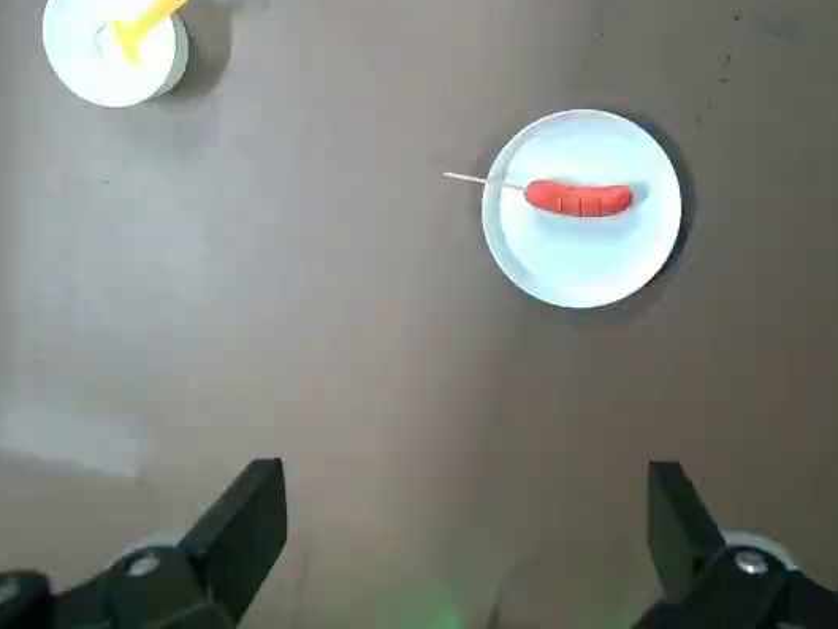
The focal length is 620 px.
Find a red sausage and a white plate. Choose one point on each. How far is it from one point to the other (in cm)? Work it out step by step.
Red sausage: pixel (556, 197), depth ~ 55.4 cm
White plate: pixel (567, 260), depth ~ 59.2 cm
Gap across the image ~ 5.9 cm
Depth gap = 59.2 - 55.4 = 3.8 cm
Distance = sqrt(gap across the image**2 + depth gap**2) = sqrt(5.9**2 + 3.8**2) = 7.0 cm
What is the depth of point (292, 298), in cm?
61.2
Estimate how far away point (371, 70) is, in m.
0.573
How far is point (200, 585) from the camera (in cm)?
9.4
